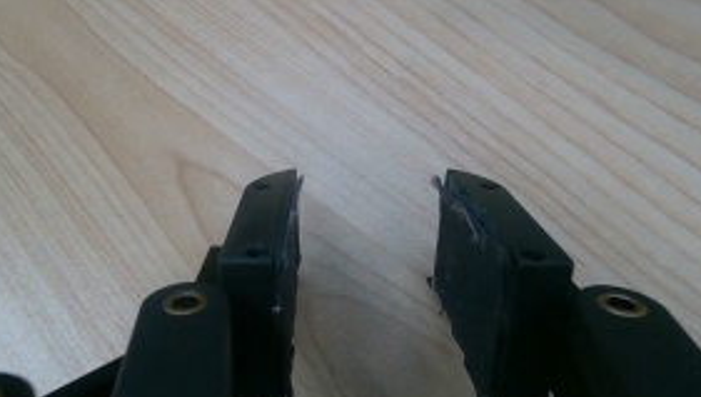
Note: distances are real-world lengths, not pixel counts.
The distance from the point at <41, 131> to the point at <362, 213> is 8.5cm.
The distance from the camera to the point at <41, 28> is 15.2cm.
The point at <103, 116> sits 13.5cm from the camera.
